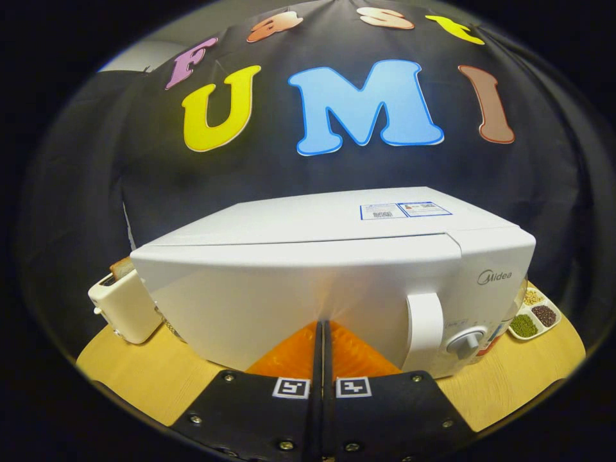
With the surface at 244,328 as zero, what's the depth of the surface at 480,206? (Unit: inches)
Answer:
The depth gap between the surface at 244,328 and the farther surface at 480,206 is 9.0 in.
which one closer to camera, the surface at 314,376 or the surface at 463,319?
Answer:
Depth-wise, of the surface at 314,376 and the surface at 463,319, the nearer is the surface at 314,376.
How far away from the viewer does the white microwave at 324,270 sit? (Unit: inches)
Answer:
In camera coordinates, the white microwave at 324,270 has a depth of 4.7 in.
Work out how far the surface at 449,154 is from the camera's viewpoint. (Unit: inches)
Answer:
The estimated depth of the surface at 449,154 from the camera is 15.0 in.
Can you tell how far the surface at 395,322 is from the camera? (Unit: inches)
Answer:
The photo places the surface at 395,322 at a depth of 5.0 in.
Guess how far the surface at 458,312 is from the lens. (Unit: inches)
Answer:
The surface at 458,312 appears at a camera distance of 4.5 in.
